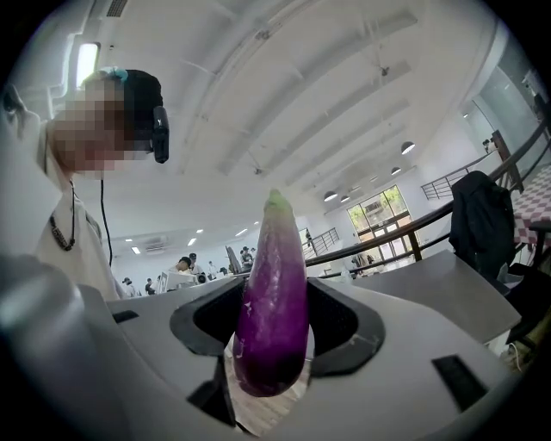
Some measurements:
Who's farther from the camera here, the spot at pixel x=237, y=114 or the spot at pixel x=372, y=158?
the spot at pixel x=372, y=158

Which has more distance from the camera: the spot at pixel x=304, y=156 or the spot at pixel x=213, y=133?
the spot at pixel x=304, y=156

Say the depth of the spot at pixel x=212, y=127.
6.7 ft

Please tell me the depth of the spot at pixel x=214, y=204 as seen from the camera.
9.5 ft

If I'm looking through this camera, how far away is the spot at pixel x=212, y=152?
8.5 ft

From the spot at pixel x=214, y=204, how far is the spot at pixel x=304, y=156?
10.5 ft

